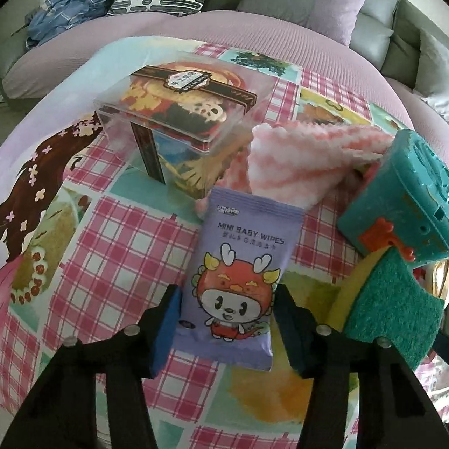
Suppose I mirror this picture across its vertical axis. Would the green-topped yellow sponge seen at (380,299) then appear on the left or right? left
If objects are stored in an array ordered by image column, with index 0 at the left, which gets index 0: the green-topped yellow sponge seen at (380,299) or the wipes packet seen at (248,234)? the wipes packet
